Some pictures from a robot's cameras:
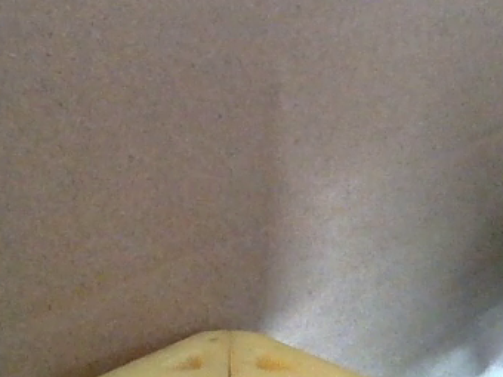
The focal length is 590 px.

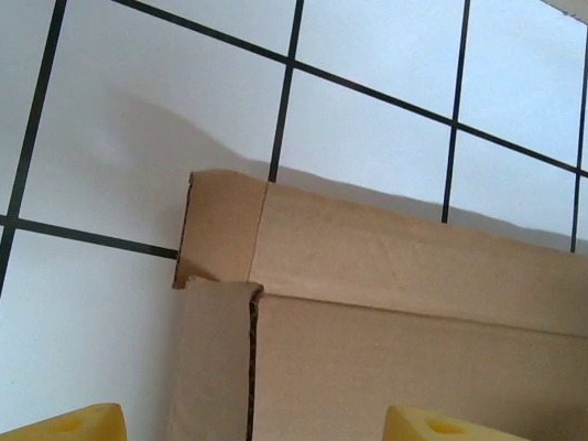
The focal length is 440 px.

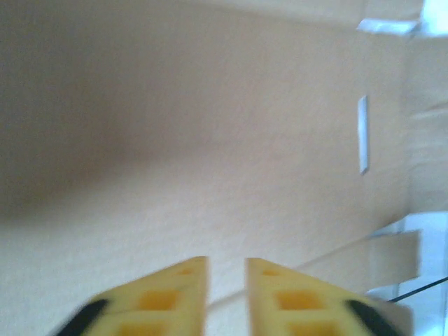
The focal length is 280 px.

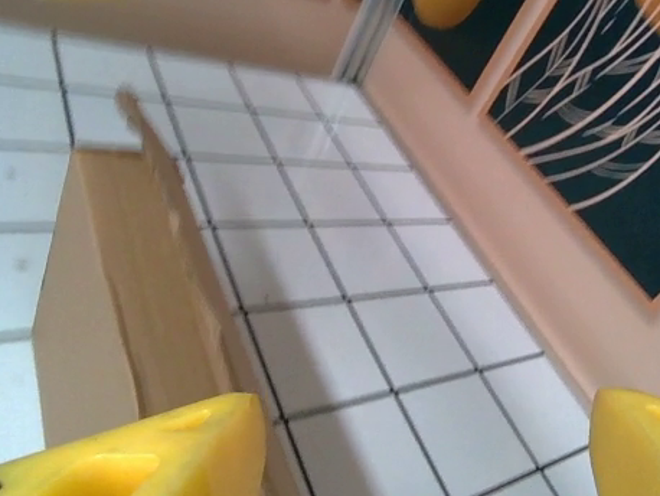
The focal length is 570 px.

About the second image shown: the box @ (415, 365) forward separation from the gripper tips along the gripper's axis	10.5 centimeters
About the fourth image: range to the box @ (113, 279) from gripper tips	19.9 centimeters
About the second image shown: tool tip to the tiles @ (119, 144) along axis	11.1 centimeters
